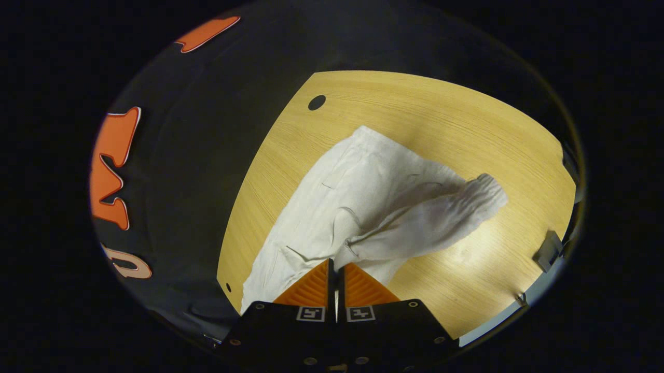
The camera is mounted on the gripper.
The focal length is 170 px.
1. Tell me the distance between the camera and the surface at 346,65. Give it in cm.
39.8 centimetres
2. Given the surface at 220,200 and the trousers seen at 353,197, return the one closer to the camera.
the trousers seen at 353,197
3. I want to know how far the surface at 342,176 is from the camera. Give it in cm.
26.9 centimetres
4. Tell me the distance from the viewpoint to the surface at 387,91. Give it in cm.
27.4 centimetres
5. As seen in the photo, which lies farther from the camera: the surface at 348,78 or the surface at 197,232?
the surface at 197,232
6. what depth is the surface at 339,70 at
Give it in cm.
38.9 centimetres
